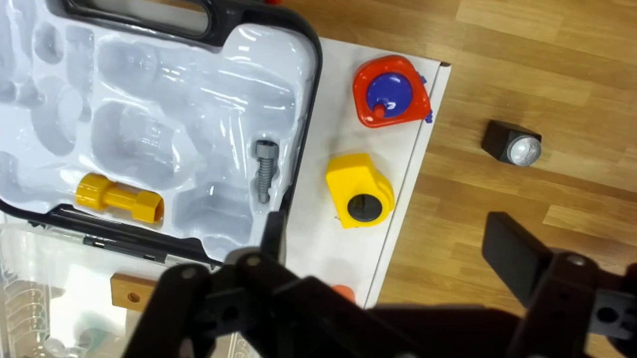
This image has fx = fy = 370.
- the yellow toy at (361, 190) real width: 5.1 centimeters.
